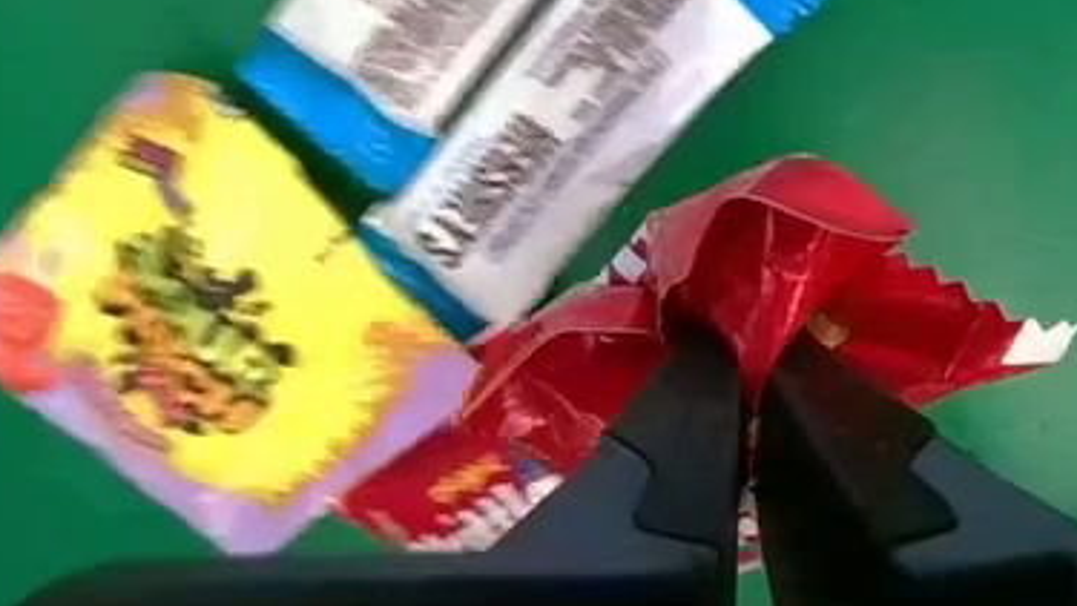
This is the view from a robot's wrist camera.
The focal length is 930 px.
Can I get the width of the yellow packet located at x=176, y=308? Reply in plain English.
Just about 77 mm.
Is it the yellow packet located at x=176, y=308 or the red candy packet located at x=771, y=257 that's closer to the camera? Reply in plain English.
It looks like the red candy packet is nearer.
